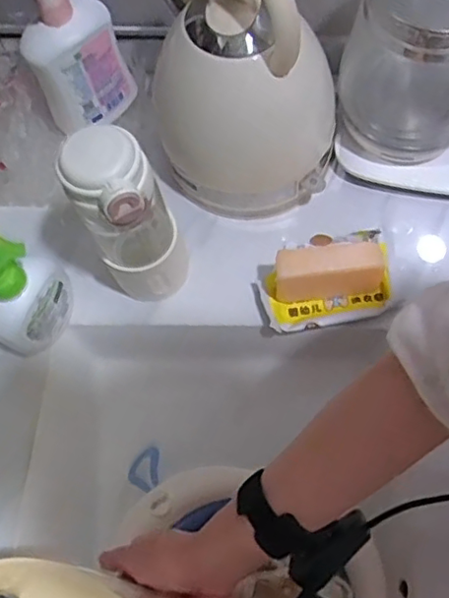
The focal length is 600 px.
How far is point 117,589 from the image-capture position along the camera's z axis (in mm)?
469

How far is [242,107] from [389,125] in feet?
0.537

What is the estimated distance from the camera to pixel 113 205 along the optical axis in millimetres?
455

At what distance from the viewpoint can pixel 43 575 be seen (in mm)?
464

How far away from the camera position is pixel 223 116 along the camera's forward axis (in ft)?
1.857

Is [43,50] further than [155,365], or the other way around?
[155,365]

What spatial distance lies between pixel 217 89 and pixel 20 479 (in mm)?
425

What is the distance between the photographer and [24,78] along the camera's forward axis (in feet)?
2.208

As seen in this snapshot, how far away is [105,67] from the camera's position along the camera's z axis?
641 millimetres

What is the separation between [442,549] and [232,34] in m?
0.496

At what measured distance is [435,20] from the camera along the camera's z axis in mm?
564

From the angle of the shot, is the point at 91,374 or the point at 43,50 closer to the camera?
the point at 43,50

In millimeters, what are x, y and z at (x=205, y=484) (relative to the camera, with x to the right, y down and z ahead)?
(-19, 189, 614)

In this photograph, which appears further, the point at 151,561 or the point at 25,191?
the point at 25,191

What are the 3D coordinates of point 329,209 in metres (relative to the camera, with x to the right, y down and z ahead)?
(0.124, -0.107, 0.700)

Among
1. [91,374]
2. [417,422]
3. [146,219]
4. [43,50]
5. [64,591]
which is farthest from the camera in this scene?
[91,374]

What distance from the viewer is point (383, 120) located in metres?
0.609

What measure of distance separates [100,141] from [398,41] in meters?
0.269

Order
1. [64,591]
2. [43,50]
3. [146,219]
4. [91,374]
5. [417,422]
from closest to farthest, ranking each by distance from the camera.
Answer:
[417,422] < [64,591] < [146,219] < [43,50] < [91,374]

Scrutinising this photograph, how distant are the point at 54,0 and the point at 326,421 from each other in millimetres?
458

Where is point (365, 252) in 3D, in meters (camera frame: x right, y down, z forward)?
(0.135, -0.045, 0.561)

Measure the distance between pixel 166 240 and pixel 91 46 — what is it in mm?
215

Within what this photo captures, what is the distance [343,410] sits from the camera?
1.359ft
